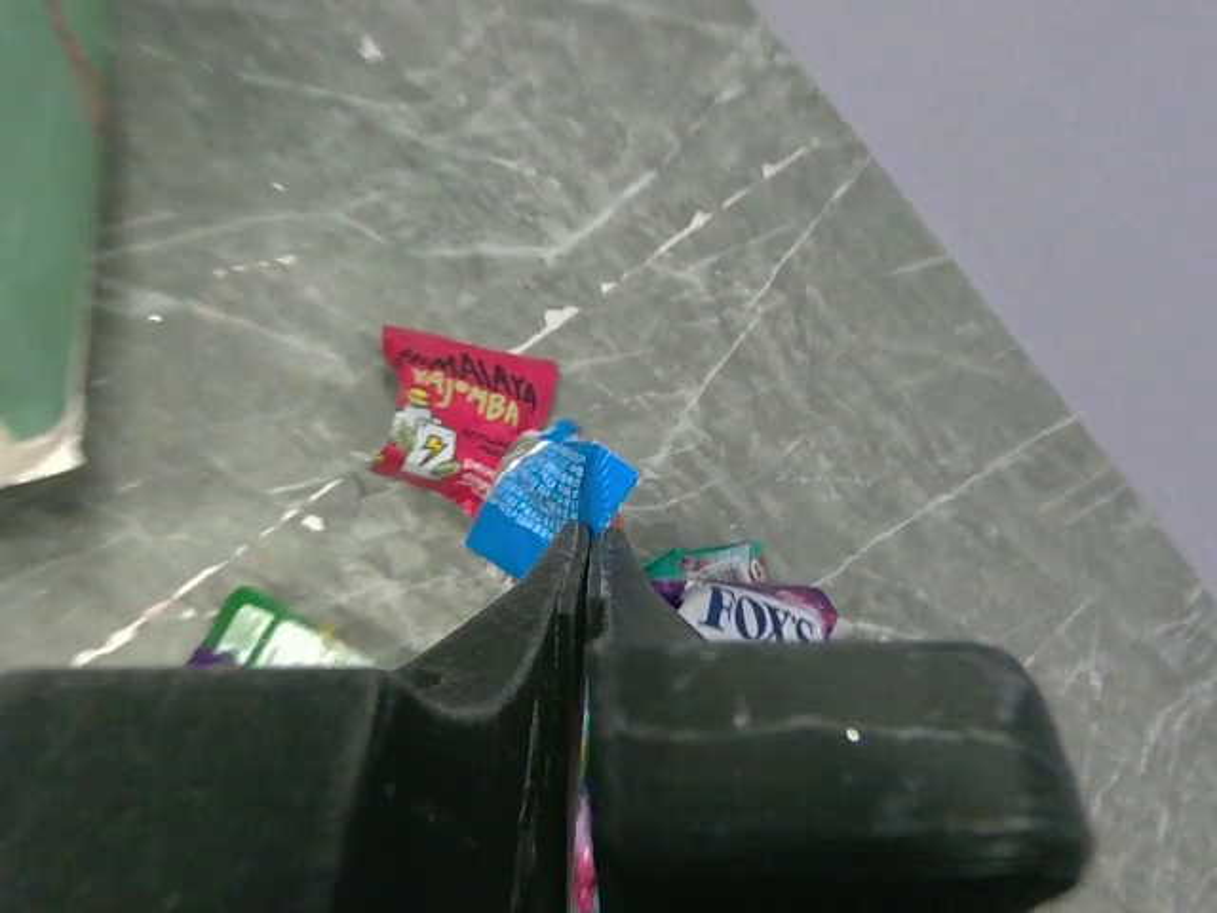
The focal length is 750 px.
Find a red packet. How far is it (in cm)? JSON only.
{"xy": [466, 398], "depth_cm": 34.9}
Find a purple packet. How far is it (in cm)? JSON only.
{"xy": [757, 613], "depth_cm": 33.1}
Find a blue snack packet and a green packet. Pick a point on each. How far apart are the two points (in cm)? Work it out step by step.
Blue snack packet: at (560, 476), depth ≈ 16.8 cm
Green packet: at (736, 562), depth ≈ 37.7 cm
Difference across the image ≈ 8.7 cm
Depth difference = 37.7 - 16.8 = 20.9 cm
Distance = √(difference across the image² + depth difference²) = √(8.7² + 20.9²) = 22.6 cm
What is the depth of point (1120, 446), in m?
0.54
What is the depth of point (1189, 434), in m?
0.50
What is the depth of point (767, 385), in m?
0.45
